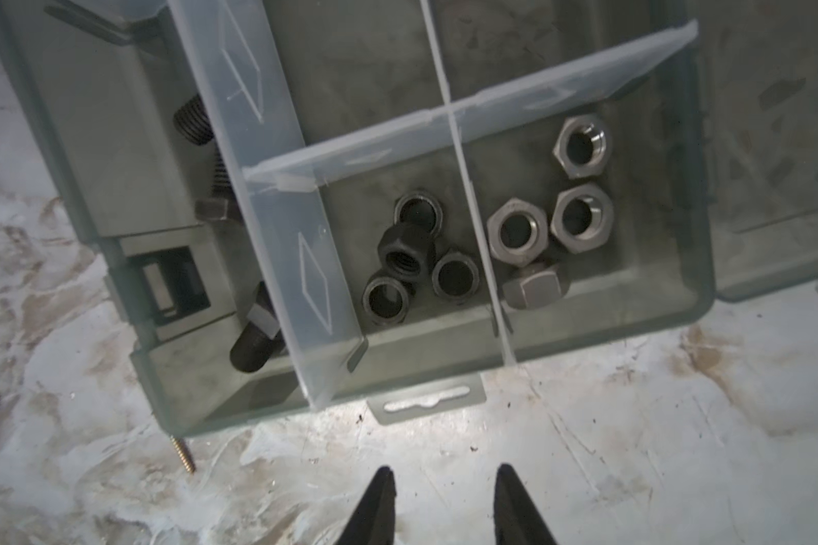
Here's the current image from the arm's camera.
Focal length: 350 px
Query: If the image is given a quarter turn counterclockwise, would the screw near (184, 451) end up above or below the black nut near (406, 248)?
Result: Below
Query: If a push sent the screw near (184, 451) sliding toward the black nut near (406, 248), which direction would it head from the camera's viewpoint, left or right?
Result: Right
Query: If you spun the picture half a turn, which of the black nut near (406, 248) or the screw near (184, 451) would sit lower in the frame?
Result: The black nut
